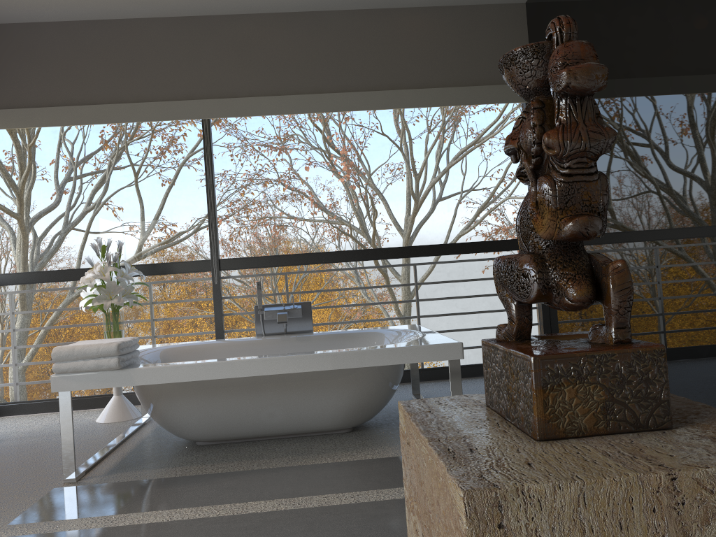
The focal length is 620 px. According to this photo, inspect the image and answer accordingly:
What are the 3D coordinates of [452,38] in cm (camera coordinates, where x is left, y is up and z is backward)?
(-76, 180, -501)

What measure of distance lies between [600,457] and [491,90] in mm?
4866

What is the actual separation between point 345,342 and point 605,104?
222 centimetres

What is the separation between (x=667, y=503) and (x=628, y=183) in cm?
354

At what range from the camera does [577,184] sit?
557mm

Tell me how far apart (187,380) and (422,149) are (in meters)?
4.75

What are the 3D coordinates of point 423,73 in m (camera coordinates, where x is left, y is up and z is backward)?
(-0.52, 1.51, -4.98)

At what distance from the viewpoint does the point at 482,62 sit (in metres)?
5.01

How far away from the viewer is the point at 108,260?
4230 millimetres

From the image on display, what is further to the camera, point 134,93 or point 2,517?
point 134,93

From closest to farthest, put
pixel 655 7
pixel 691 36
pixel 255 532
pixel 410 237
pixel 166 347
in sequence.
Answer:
pixel 255 532 < pixel 691 36 < pixel 655 7 < pixel 166 347 < pixel 410 237

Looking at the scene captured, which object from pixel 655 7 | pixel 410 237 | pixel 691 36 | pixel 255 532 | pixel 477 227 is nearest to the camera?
pixel 255 532

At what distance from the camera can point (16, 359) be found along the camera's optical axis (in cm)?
879

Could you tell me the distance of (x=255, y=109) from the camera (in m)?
4.86

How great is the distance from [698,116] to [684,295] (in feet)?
2.92

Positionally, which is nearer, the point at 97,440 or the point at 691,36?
the point at 691,36

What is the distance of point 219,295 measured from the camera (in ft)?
15.8

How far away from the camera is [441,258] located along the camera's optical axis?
6.67 metres

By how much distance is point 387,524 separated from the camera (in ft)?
6.97

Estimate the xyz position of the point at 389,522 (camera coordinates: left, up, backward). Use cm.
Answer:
(-11, -90, -214)

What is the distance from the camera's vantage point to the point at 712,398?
2.98 metres

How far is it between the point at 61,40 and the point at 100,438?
10.0 ft
